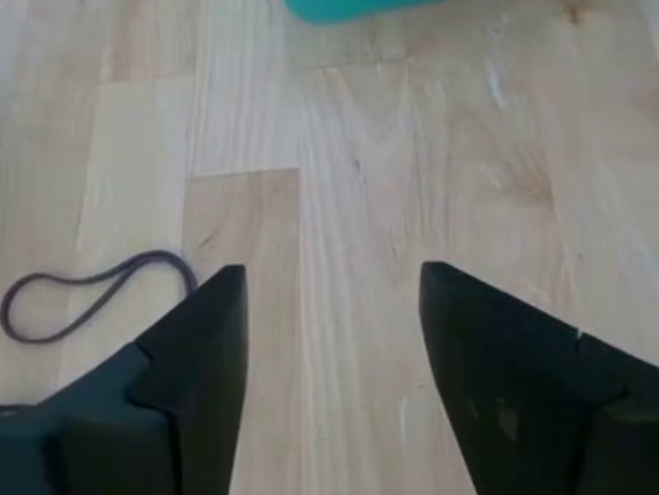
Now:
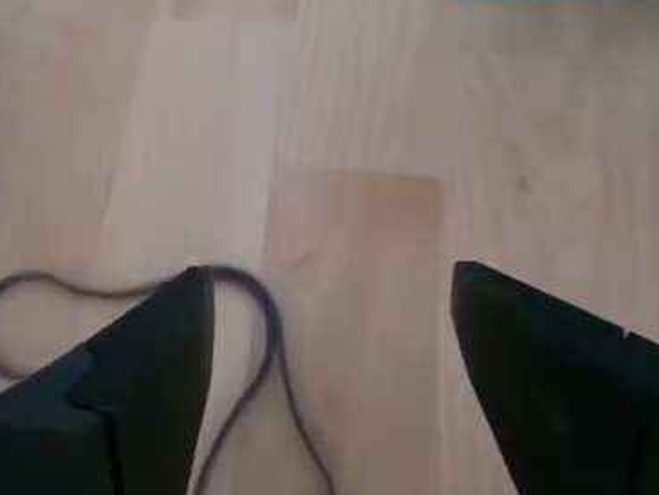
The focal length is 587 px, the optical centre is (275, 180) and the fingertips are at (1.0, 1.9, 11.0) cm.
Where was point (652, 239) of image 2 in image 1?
[446, 188]
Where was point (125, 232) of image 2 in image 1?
[93, 238]
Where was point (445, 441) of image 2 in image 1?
[308, 371]
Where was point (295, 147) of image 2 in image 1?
[200, 162]
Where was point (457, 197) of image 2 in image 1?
[311, 180]
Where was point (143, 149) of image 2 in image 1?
[100, 180]
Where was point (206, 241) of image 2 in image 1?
[145, 236]
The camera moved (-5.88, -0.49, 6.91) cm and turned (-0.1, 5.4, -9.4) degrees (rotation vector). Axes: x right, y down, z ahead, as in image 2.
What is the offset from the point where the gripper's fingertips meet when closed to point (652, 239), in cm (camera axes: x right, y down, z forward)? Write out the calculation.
Match in image 1: (446, 188)
Lens distortion: small
Without the rotation = (446, 188) rotated by (0.1, -5.4, 9.4) degrees = (384, 210)
Parallax in x = 384 − 652 = -268 px
Pixels from centre = 384 − 275 = 109 px
Depth = (focal length × move right − pixels from centre × move ahead) / parallax = (587 × (-5.88) − 109 × 6.91) / (-268) = (-3451.56 − 753.19) / (-268) = -4204.75 / (-268) = 15.7 cm
Right of the camera = (x − centre x) × depth / focal length = (652 − 275) × 15.7 / 587 = 10.1 cm
Down from the camera = (y − centre y) × depth / focal length = (239 − 180) × 15.7 / 587 = 1.6 cm
Offset = (right, down, depth) − fingertips = (10.1, 1.6, 15.7) − (1.0, 1.9, 11.0) = (9.1, -0.3, 4.7) cm
Between the fingers? no
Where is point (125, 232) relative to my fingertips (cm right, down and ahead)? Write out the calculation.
Match in image 1: (93, 238)
Lens distortion: small
Without the rotation = (93, 238) rotated by (0.1, -5.4, 9.4) degrees = (23, 203)
Parallax in x = 23 − 125 = -102 px
Pixels from centre = 23 − 275 = -252 px
Depth = (focal length × move right − pixels from centre × move ahead) / parallax = (587 × (-5.88) − (-252) × 6.91) / (-102) = (-3451.56 − (-1741.32)) / (-102) = -1710.24 / (-102) = 16.8 cm
Right of the camera = (x − centre x) × depth / focal length = (125 − 275) × 16.8 / 587 = -4.3 cm
Down from the camera = (y − centre y) × depth / focal length = (232 − 180) × 16.8 / 587 = 1.5 cm
Offset = (right, down, depth) − fingertips = (-4.3, 1.5, 16.8) − (1.0, 1.9, 11.0) = (-5.3, -0.4, 5.8) cm
Between the fingers? no
